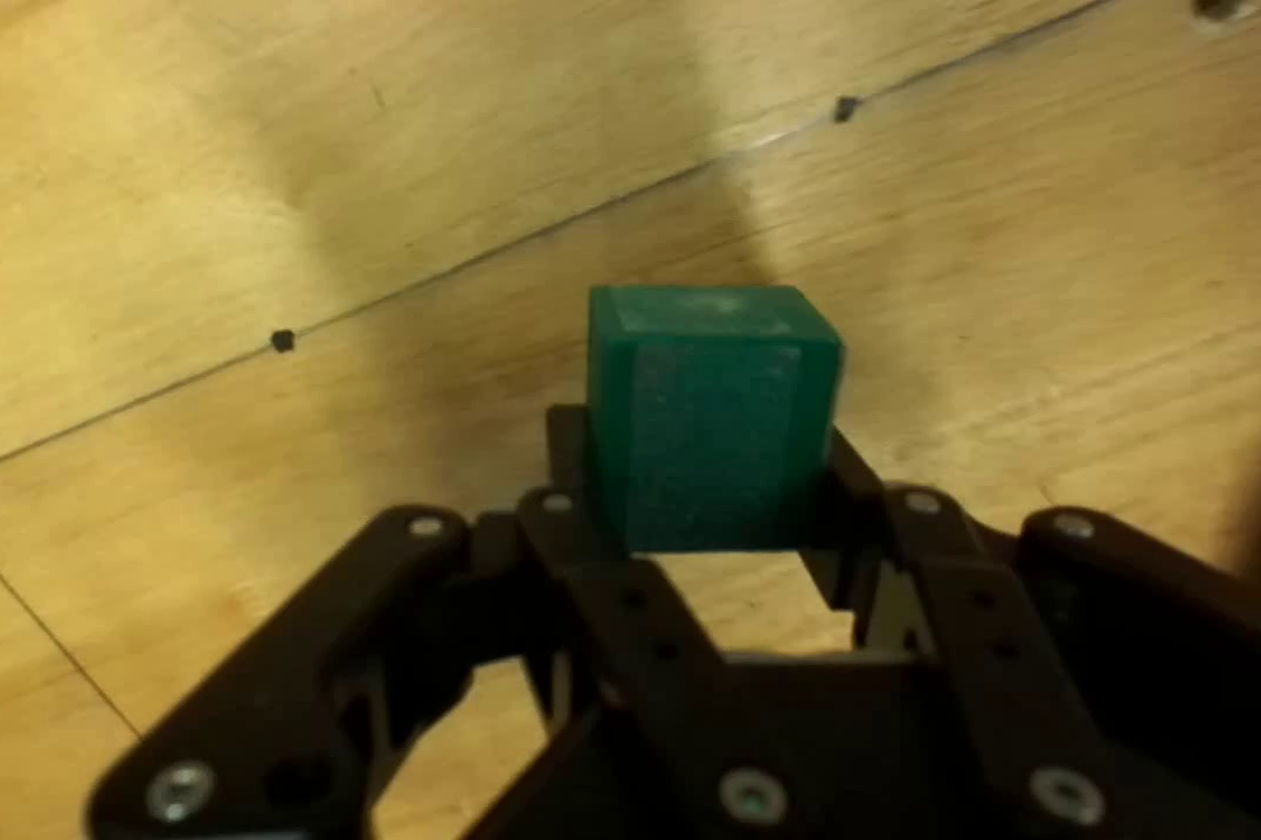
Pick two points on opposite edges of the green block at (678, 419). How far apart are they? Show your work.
Real size ≈ 4.0 cm
Edges: (587, 419), (832, 419)
Apparent size = 832 - 587 = 245 px
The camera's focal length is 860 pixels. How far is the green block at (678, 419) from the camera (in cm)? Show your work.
Depth = focal length × real size / apparent size = 860 × 4.0 / 245 = 14.0 cm
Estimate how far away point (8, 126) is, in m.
0.187
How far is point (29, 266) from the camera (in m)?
0.199
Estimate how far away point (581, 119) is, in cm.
18.2
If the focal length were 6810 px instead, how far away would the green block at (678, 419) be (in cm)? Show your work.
Depth = focal length × real size / apparent size = 6810 × 4.0 / 245 = 111.2 cm
